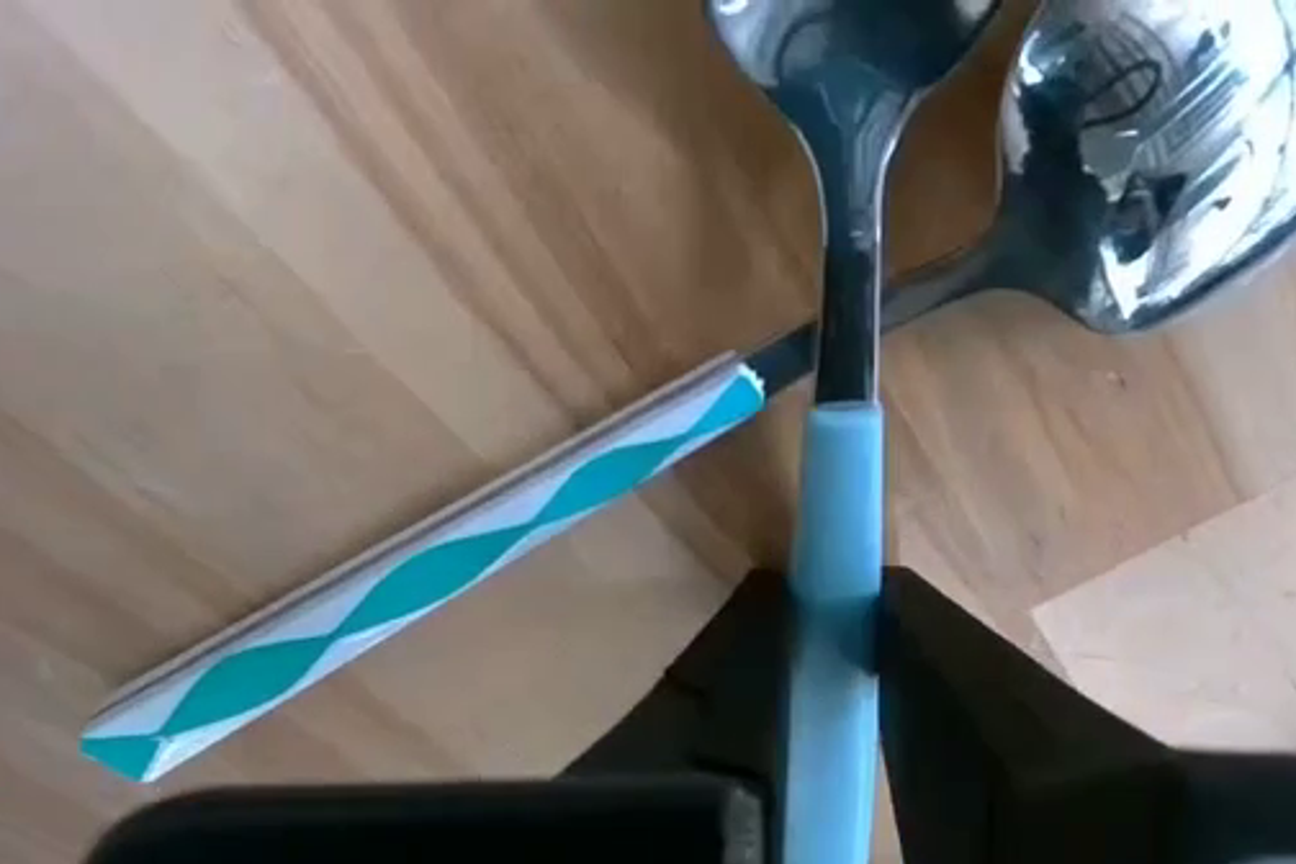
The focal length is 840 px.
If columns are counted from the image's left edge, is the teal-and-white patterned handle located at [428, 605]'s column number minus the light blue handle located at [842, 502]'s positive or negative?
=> negative
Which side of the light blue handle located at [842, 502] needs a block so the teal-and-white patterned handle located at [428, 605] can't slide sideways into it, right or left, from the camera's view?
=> left
